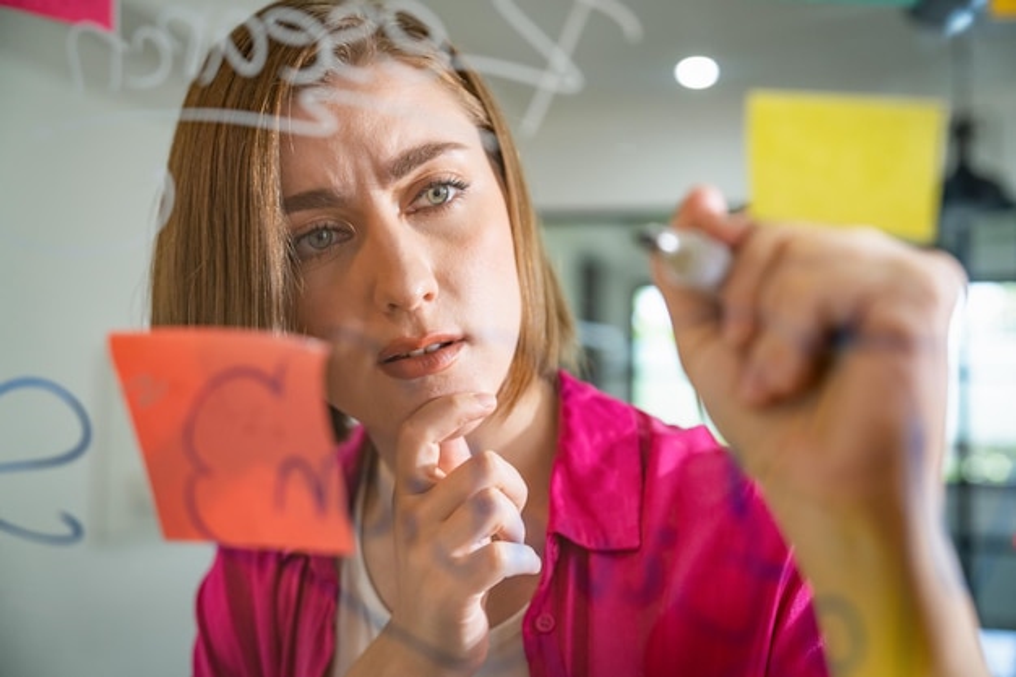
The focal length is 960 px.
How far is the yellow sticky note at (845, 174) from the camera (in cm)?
45.4
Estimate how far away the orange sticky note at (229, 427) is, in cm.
46.9
